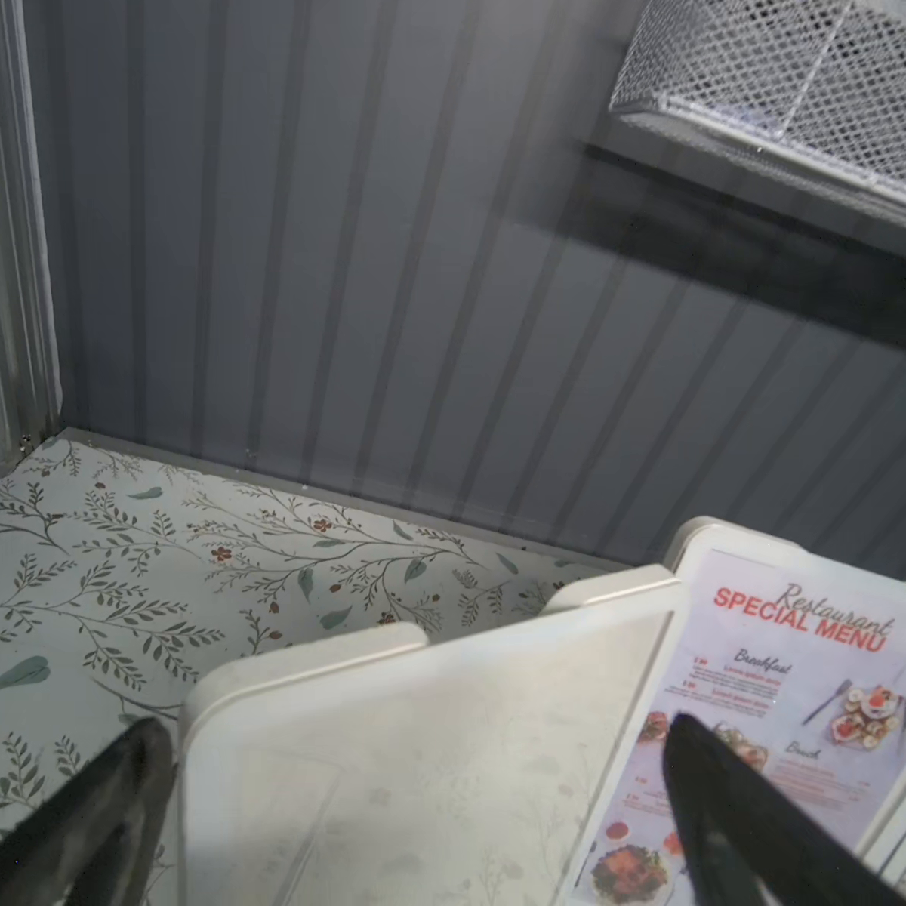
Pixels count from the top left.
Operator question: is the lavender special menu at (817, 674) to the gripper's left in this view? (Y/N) N
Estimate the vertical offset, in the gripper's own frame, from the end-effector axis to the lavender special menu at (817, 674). Move 3.7in down.
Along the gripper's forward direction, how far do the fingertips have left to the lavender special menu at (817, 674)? About 3.7in, forward only.
